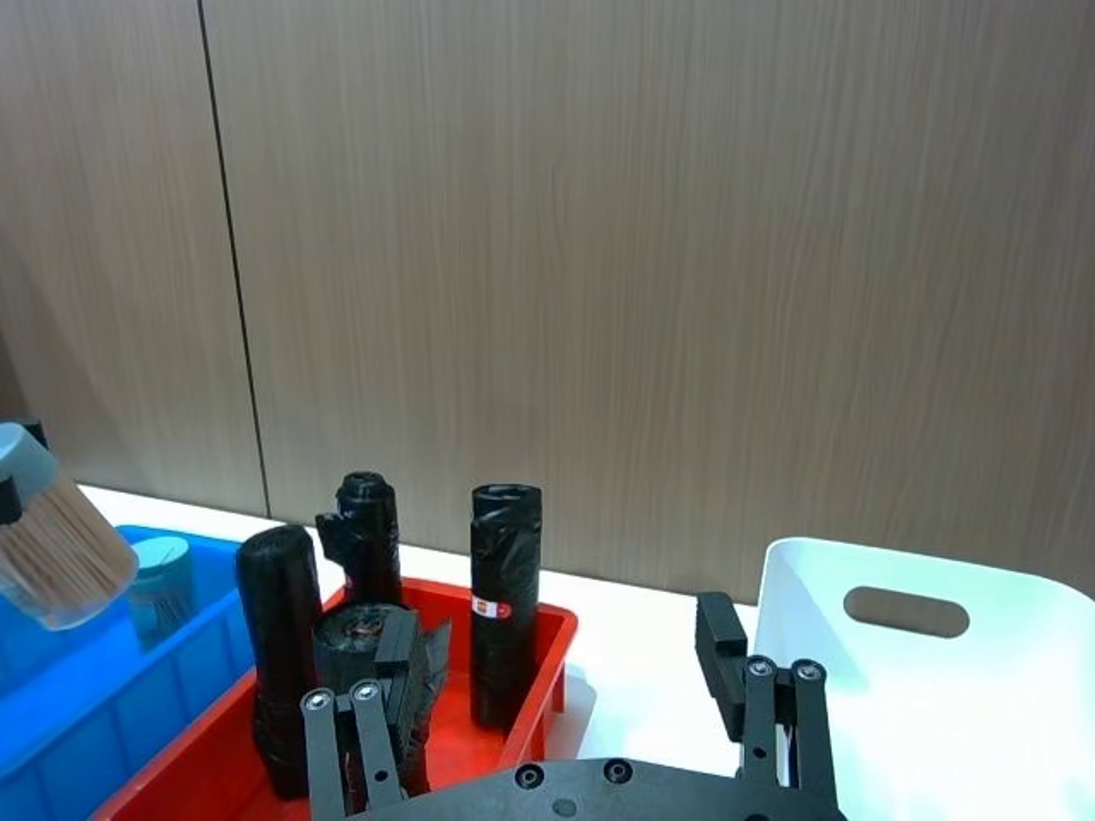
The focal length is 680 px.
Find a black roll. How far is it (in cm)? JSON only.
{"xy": [507, 512], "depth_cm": 41.9}
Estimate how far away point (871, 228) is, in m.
0.48
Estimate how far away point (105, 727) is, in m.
0.39
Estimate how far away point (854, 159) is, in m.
0.47
